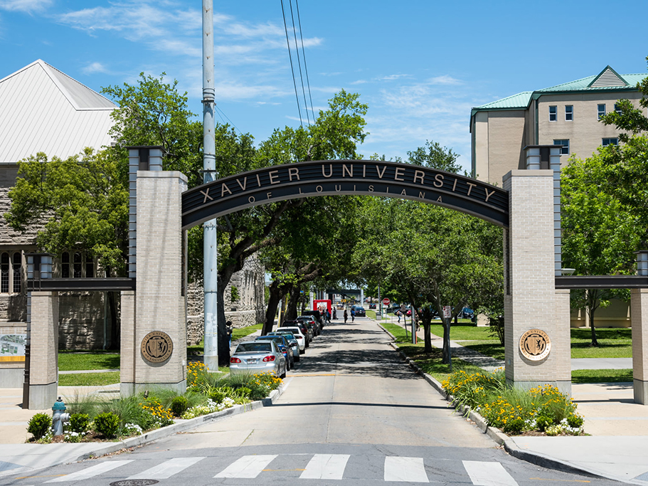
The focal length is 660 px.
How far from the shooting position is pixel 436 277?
25090mm

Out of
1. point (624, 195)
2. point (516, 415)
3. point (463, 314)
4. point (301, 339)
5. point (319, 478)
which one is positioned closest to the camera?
point (319, 478)

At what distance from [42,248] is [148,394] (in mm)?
22187

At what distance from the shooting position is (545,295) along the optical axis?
16.3 metres

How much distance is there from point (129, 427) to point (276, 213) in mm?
14254

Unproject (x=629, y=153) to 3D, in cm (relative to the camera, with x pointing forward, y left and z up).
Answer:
(2184, -1015, 298)

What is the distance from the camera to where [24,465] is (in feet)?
35.1

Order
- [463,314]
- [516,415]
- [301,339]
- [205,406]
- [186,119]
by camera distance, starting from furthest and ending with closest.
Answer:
[463,314], [301,339], [186,119], [205,406], [516,415]

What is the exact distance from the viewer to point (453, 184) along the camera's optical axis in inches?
663

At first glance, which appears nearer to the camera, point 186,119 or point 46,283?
point 46,283

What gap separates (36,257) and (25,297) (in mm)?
21177

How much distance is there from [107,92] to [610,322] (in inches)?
1766

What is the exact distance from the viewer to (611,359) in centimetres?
2916

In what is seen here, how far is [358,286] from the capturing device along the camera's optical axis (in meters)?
43.9

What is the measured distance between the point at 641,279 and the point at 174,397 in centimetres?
1224

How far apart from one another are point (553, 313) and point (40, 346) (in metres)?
13.2

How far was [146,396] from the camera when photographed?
15443 millimetres

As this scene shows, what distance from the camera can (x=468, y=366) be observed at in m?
26.4

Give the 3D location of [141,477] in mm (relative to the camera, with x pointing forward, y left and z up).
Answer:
(9463, 2610, -3351)

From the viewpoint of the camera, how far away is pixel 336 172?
17247mm

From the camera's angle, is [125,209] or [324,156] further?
[125,209]

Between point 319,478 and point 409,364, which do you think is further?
point 409,364

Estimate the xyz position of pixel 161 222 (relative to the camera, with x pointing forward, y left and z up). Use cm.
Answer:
(1701, 418, 53)
